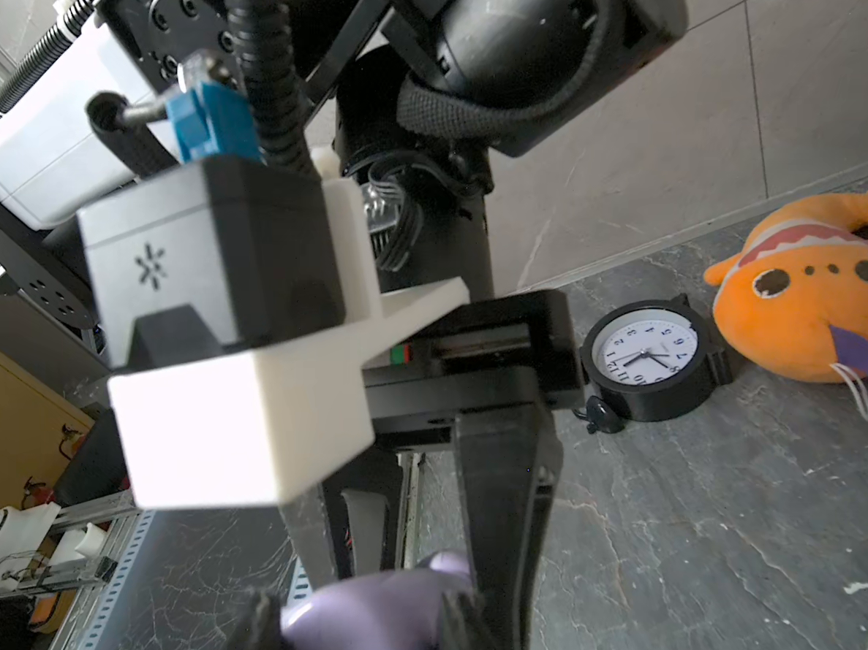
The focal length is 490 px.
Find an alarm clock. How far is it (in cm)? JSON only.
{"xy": [651, 351], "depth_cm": 44.4}
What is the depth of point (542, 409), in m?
0.129
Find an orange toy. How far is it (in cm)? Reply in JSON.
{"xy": [826, 299], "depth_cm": 33.2}
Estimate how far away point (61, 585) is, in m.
0.786
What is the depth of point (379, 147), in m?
0.169
